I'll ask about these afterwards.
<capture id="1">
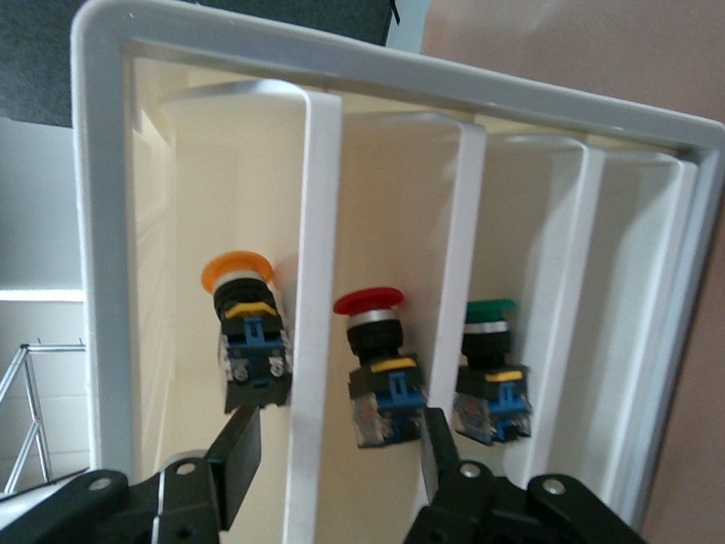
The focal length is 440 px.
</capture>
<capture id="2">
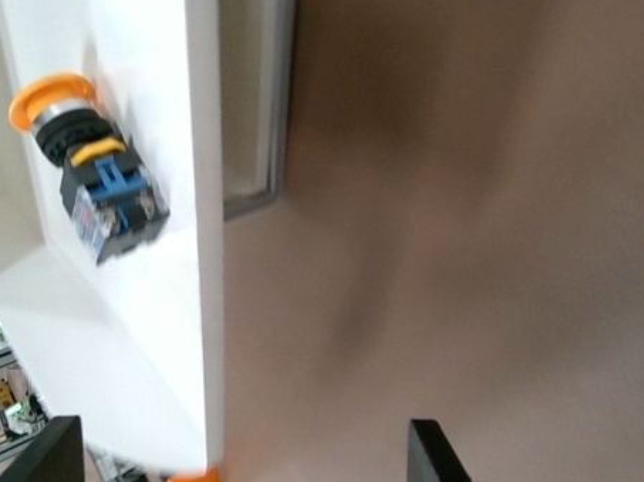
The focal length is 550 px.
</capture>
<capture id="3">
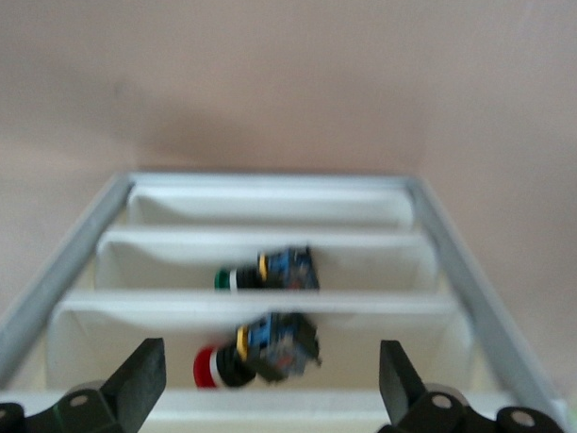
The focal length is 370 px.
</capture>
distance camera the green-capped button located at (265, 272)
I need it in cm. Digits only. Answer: 27.3
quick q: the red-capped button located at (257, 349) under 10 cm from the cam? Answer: nope
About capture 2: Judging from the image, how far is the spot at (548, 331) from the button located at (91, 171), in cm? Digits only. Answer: 28.5
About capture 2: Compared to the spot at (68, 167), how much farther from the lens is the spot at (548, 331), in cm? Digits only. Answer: 10.4
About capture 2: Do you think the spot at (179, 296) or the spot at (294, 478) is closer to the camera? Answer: spot at (179, 296)
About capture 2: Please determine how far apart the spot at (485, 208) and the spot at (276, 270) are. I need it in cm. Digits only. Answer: 27.1
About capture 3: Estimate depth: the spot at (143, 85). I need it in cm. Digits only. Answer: 30.2
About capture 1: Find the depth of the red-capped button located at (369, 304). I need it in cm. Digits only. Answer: 22.7
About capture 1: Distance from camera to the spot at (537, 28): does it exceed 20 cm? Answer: yep
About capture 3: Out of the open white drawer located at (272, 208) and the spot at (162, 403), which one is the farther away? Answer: open white drawer located at (272, 208)
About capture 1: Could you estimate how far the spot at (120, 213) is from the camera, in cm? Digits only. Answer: 13.0
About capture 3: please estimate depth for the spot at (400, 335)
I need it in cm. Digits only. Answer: 24.5
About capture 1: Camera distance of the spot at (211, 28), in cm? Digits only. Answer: 12.7
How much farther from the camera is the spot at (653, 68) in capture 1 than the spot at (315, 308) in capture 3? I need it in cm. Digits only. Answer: 4.2
